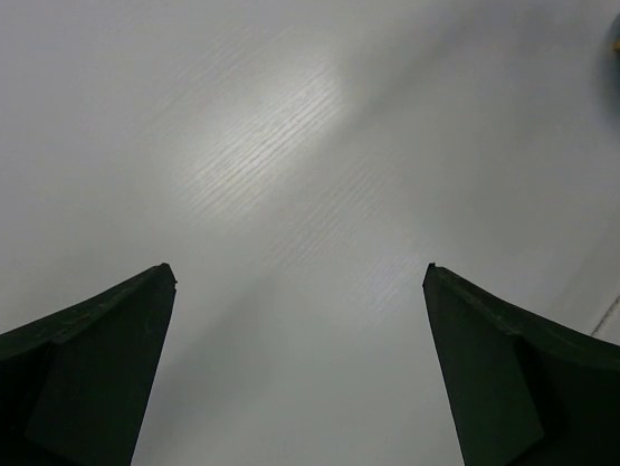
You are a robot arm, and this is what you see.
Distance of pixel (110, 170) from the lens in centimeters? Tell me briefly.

Looking through the camera, pixel (110, 170) is about 29.6 centimeters away.

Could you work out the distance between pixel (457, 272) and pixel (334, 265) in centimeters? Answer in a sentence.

The direct distance between pixel (457, 272) and pixel (334, 265) works out to 11.5 centimeters.

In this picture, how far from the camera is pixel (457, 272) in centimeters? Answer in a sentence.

From the viewpoint of this photo, pixel (457, 272) is 38.0 centimeters away.

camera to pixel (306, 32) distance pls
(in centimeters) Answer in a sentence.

In this image, the depth of pixel (306, 32) is roughly 33.6 centimeters.

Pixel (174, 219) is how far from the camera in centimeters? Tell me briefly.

The camera depth at pixel (174, 219) is 30.9 centimeters.

